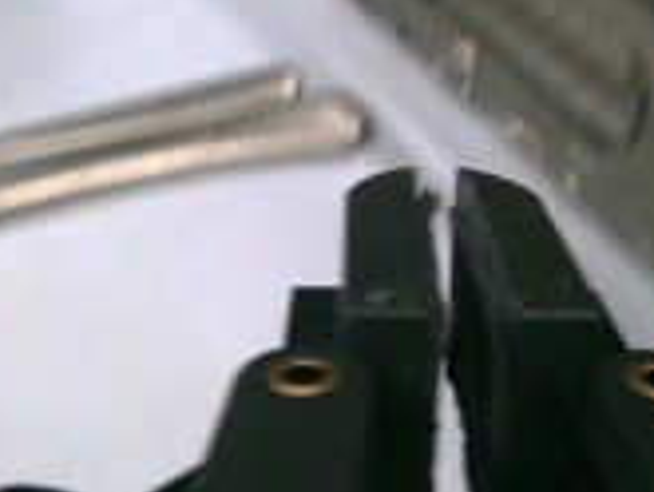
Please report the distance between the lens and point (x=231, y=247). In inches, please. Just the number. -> 8.4
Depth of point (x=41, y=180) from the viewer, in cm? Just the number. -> 22.8
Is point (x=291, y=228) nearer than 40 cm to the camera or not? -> Yep.
